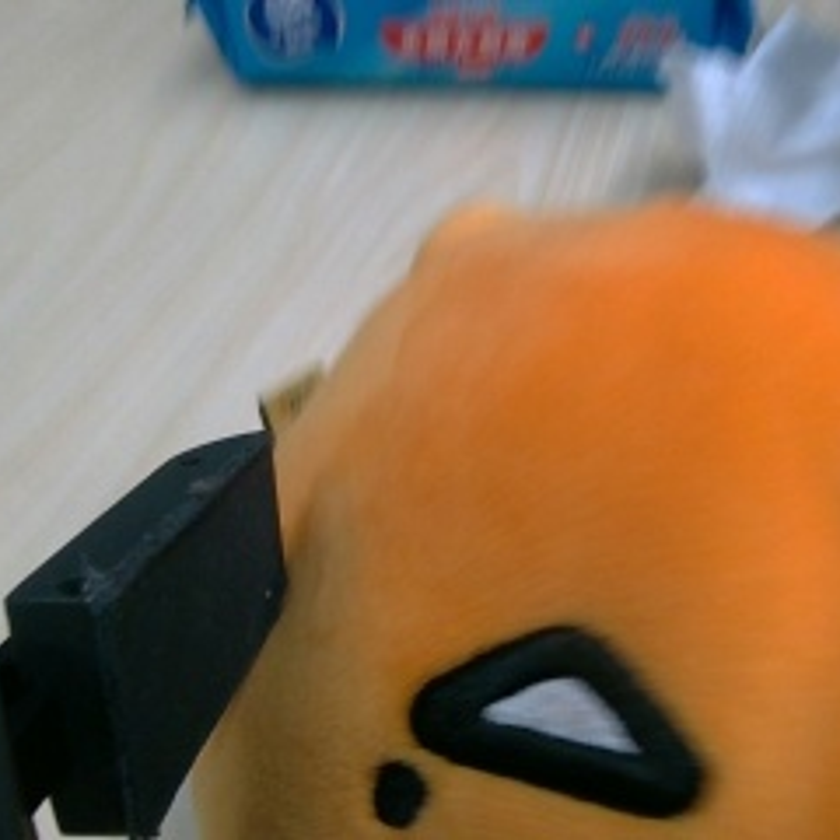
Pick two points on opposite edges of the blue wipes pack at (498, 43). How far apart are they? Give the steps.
True span ≈ 19.8 cm
Endpoints: (218, 43), (747, 43)
Span in the image = 747 - 218 = 529 px
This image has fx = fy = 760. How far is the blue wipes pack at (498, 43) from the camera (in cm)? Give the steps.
Depth = focal length × true span / span in the image = 760 × 19.8 / 529 = 28.4 cm
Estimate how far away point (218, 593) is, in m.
0.078
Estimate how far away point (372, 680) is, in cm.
9.1
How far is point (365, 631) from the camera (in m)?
0.094
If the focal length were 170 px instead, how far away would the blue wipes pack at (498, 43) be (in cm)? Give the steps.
Depth = focal length × true span / span in the image = 170 × 19.8 / 529 = 6.4 cm
